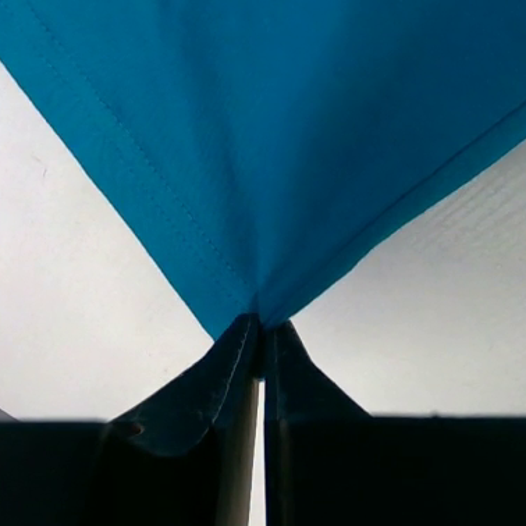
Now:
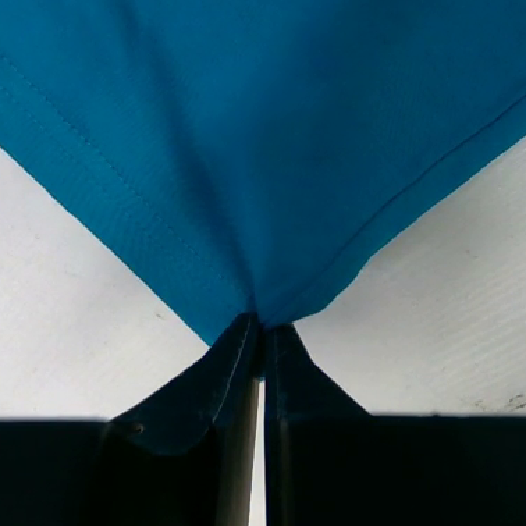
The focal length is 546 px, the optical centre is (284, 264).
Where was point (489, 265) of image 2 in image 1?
out of view
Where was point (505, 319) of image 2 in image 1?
out of view
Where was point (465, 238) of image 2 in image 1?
out of view
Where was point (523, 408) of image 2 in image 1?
out of view
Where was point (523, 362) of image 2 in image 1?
out of view
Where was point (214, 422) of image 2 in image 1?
on the gripper
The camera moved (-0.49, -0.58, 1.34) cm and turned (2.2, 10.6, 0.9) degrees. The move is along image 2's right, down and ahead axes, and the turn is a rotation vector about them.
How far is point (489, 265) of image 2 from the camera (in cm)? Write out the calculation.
In image 1: out of view, so can't triangulate
Estimated depth ≈ 14.8 cm
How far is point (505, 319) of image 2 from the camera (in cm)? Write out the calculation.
In image 1: out of view, so can't triangulate
Estimated depth ≈ 15.8 cm
